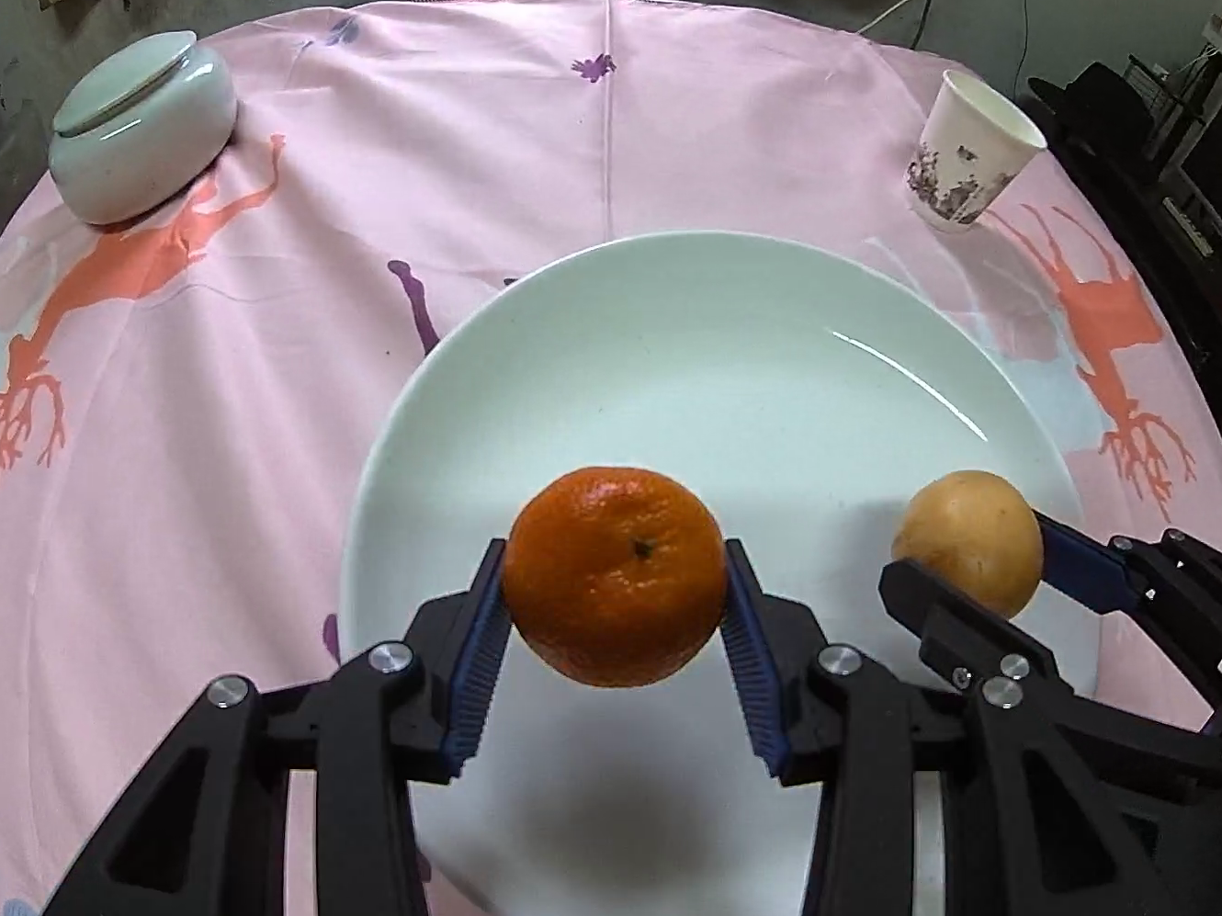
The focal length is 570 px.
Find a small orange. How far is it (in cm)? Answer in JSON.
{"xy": [615, 556], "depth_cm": 9.4}
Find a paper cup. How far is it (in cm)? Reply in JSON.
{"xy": [978, 141], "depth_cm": 23.0}
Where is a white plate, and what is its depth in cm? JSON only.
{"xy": [620, 830], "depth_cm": 12.5}
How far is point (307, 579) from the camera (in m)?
0.150
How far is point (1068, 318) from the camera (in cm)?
25.2
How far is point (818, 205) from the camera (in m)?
0.278
